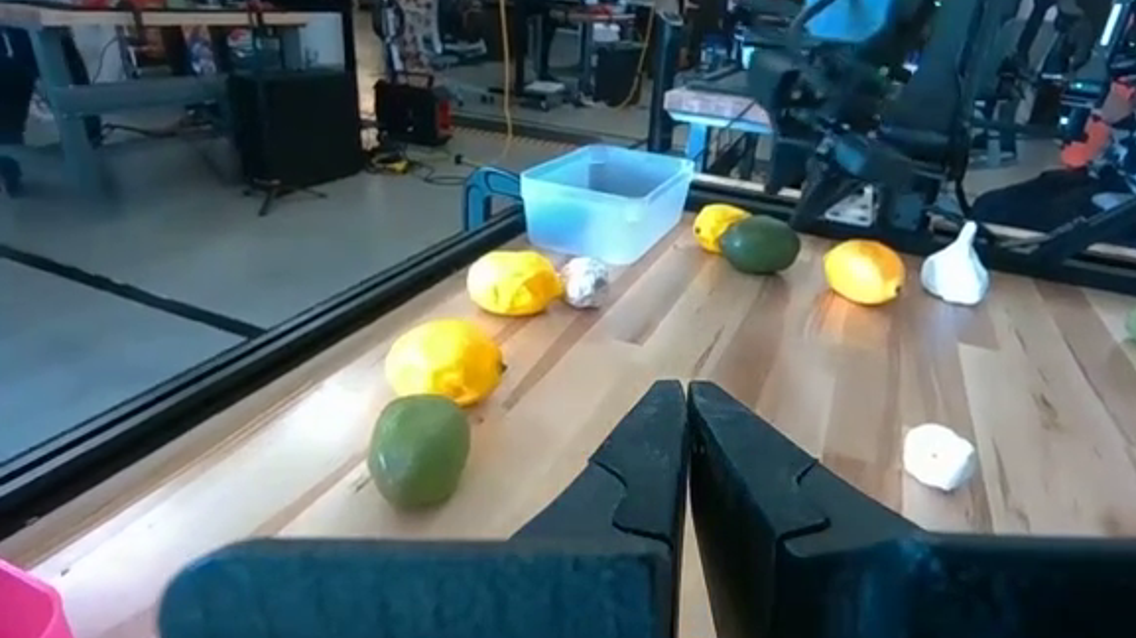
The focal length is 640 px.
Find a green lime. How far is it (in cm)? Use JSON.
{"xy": [420, 442], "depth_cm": 29.1}
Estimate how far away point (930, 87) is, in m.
0.63
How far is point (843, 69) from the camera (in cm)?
47.1
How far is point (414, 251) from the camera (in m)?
2.77
